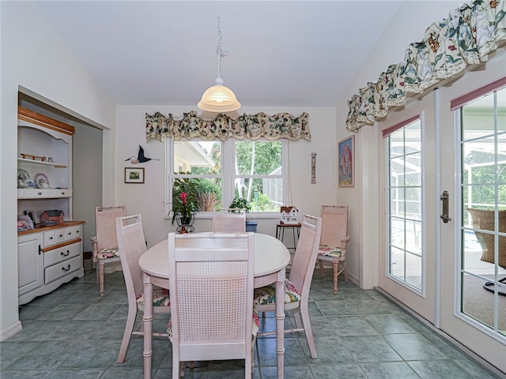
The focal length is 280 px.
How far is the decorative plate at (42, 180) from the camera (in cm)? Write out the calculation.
Opposite edges: (34, 180), (49, 180)
Real span ≈ 18.5 cm
Span in pixels = 49 − 34 = 15 px
Distance = focal length × real span / span in pixels = 280 × 18.5 / 15 = 345.3 cm
